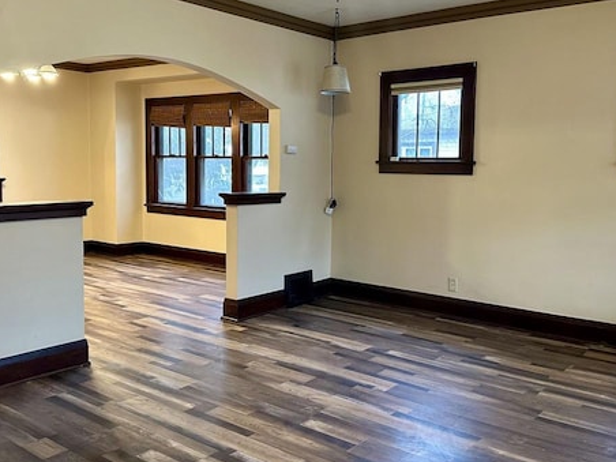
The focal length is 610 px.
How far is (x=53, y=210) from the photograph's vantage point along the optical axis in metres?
3.78

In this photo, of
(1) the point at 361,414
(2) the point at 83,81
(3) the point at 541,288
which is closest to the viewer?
(1) the point at 361,414

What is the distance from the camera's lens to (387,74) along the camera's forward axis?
18.0 feet

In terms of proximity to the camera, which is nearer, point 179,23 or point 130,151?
point 179,23

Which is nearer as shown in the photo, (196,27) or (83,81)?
(196,27)

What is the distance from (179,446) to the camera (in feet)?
9.55

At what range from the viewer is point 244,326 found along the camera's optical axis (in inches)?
194

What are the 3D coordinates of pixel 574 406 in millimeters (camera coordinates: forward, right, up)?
(3367, 1465, -964)

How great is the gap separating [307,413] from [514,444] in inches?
41.3

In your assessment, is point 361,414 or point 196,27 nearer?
point 361,414

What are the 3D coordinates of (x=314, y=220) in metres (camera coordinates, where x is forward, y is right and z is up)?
(5.84, 0.06, 0.11)

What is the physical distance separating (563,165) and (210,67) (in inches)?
110

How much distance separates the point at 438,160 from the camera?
527cm

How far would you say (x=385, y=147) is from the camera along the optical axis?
5574 millimetres

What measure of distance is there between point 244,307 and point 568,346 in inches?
99.6

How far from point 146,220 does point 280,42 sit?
401cm

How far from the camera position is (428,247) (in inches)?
212

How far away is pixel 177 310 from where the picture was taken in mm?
5415

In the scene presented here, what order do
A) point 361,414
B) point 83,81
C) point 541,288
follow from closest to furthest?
point 361,414, point 541,288, point 83,81

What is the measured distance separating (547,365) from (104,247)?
6.17 metres

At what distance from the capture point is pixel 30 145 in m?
7.85

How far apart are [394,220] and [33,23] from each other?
10.9 feet

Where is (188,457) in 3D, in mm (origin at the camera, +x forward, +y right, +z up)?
(2811, -534, -1015)
